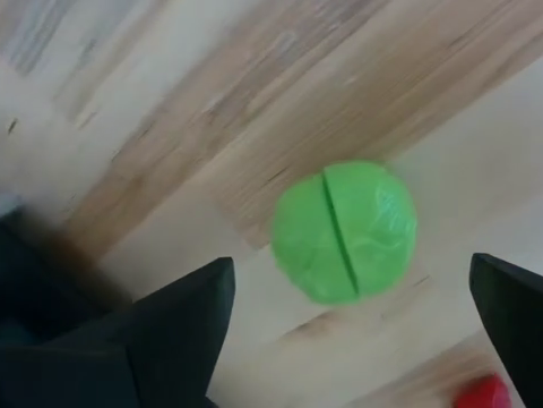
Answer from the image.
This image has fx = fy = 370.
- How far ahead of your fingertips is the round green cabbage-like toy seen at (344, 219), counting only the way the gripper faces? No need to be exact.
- 1 centimetre
